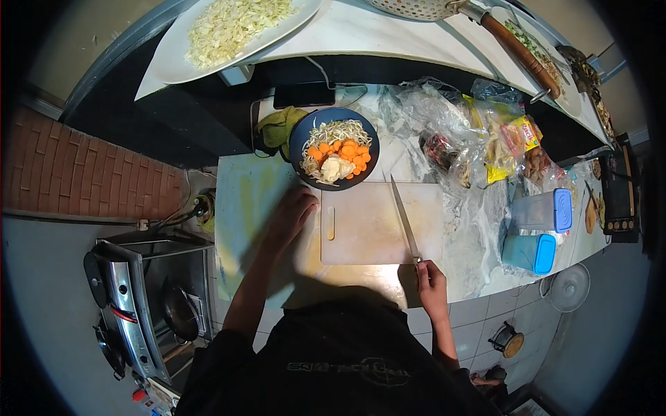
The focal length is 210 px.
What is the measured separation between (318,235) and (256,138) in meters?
0.283

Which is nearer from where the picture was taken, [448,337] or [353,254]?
[448,337]

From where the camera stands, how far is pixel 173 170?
1.206 meters

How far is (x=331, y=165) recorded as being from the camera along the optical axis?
44.7 cm

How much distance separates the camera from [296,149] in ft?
1.564

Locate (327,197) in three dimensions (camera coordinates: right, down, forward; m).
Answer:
(-0.005, -0.019, 0.497)

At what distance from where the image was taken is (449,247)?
1.544 ft

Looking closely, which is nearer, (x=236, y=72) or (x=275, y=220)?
(x=236, y=72)

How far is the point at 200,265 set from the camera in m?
1.252

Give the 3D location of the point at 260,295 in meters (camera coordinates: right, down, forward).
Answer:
(-0.140, 0.182, 0.390)

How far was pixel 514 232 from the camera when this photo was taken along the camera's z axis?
1.513 feet

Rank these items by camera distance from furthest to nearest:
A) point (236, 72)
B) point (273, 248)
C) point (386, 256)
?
point (386, 256) → point (273, 248) → point (236, 72)

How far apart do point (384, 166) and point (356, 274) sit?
26.2cm

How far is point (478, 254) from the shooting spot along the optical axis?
18.29 inches

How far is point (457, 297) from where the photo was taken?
1.511 ft

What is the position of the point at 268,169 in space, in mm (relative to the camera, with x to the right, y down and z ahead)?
(-152, -91, 512)

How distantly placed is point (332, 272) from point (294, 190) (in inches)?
8.18

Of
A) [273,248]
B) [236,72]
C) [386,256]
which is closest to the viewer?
[236,72]

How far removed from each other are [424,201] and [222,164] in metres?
0.529

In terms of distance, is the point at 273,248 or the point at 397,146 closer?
the point at 273,248

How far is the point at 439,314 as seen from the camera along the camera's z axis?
0.335 m

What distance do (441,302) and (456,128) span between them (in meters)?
0.408

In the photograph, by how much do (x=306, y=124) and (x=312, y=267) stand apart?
0.338 meters
